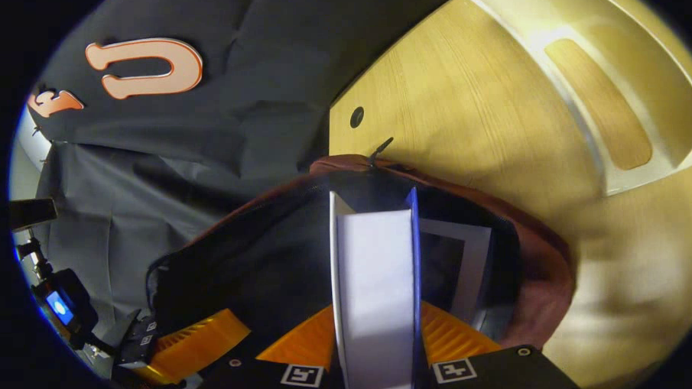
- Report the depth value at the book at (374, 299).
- Around 106 mm.
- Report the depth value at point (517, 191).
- Around 216 mm.
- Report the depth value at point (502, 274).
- Around 189 mm.
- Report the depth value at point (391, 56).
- Around 411 mm.
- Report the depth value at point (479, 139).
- Around 258 mm.
